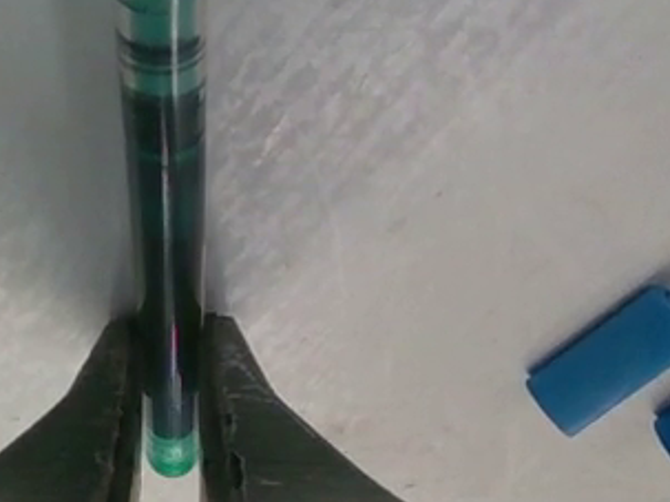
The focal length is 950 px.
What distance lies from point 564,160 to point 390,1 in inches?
1.72

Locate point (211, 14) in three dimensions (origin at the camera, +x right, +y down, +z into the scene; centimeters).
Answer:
(-1.5, -2.8, 10.9)

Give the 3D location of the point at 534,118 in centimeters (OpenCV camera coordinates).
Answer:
(2.7, -1.9, 13.7)

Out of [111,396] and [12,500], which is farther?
[111,396]

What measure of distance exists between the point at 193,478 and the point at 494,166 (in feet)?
0.287

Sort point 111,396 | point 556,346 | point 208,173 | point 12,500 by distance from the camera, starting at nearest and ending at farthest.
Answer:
point 12,500, point 111,396, point 208,173, point 556,346

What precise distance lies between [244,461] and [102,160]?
0.164ft

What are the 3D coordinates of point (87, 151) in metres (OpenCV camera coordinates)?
(-0.032, -0.013, 0.119)

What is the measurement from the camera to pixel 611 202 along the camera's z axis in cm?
15.6

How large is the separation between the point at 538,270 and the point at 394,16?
0.205ft

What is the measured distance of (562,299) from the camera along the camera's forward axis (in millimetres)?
173

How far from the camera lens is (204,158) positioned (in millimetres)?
125

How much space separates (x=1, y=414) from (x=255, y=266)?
0.051m

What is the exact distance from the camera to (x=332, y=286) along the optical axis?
0.153m

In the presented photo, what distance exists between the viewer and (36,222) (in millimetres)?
125

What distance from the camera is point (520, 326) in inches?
6.89

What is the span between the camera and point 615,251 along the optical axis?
166mm

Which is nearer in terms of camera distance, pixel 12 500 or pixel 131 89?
pixel 12 500

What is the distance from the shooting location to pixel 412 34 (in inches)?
4.72

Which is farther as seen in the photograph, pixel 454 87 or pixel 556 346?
pixel 556 346

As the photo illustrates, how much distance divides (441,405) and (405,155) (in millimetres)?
70

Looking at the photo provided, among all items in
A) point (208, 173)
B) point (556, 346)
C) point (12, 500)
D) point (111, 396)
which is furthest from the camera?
point (556, 346)

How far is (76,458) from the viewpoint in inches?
3.41
